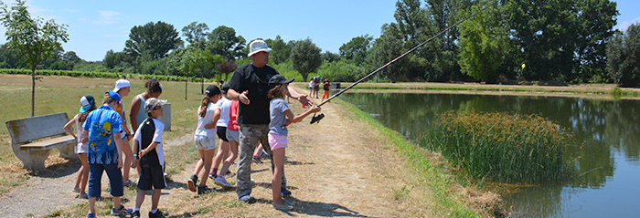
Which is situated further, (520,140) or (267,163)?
(520,140)

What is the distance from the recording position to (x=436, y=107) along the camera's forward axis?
91.4ft

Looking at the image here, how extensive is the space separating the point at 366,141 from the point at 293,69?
170ft

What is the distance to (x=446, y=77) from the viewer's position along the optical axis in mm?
68688

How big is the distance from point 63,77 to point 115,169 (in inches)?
2522

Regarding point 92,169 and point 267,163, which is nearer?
point 92,169

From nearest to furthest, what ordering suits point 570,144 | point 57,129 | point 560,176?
point 57,129 → point 560,176 → point 570,144

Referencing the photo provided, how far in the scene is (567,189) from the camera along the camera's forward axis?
390 inches

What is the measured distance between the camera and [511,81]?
61875 mm

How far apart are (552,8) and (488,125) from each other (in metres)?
59.0

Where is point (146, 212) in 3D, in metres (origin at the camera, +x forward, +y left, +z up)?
(4.93, 2.07, -1.25)

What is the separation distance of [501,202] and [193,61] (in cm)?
2321

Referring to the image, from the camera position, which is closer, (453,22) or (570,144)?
(570,144)

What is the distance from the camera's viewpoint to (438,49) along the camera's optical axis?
68.4 meters

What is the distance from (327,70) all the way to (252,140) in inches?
2349

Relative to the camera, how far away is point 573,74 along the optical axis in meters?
61.5

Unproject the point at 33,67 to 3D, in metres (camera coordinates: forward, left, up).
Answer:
(9.83, 6.83, 0.98)

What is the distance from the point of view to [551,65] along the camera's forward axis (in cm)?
6112

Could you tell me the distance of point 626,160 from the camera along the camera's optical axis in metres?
13.2

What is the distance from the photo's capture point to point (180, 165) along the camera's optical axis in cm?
727

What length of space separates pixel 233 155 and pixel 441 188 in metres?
3.82

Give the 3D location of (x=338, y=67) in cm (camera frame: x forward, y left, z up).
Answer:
(6700, -305, 684)

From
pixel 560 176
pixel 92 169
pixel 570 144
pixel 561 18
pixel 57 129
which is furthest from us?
pixel 561 18
